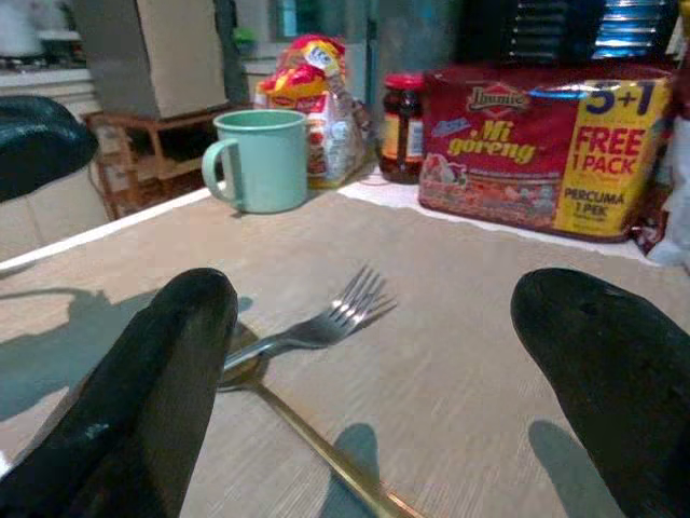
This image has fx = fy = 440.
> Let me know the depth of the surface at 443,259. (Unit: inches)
12.4
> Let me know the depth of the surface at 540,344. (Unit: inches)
3.5
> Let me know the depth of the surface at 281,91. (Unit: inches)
16.6
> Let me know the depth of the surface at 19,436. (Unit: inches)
7.2
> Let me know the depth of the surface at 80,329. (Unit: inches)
9.7
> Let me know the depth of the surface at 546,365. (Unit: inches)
3.5
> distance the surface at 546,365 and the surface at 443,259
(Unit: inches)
9.0
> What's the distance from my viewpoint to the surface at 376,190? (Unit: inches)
17.7
